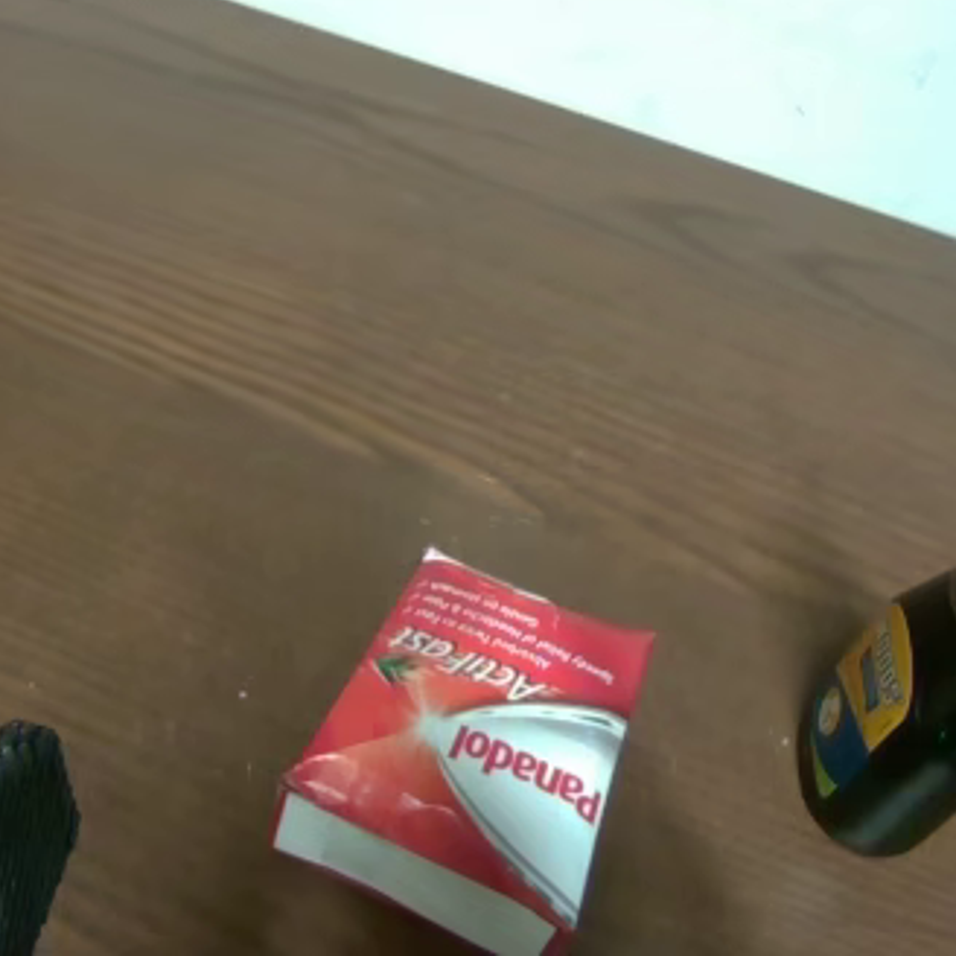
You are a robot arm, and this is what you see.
> Looking down the gripper's axis, how far ahead of the tips is the dark bottle?
(A) 37.1 cm (B) 19.8 cm (C) 69.2 cm (D) 10.6 cm
D
> Looking down the gripper's axis, how far ahead of the tips is the red Panadol box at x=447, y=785?
(A) 17.5 cm (B) 8.9 cm (C) 4.5 cm
B
> For alignment with the red Panadol box, is a rightward move of the end effector required?
(A) No (B) Yes
A
> Homework: in the wrist camera image, how far above or below the gripper axis is the red Panadol box?
(A) up by 9.6 cm (B) down by 9.6 cm
B
> Is the dark bottle on the gripper's right or left side?
(A) right (B) left
A
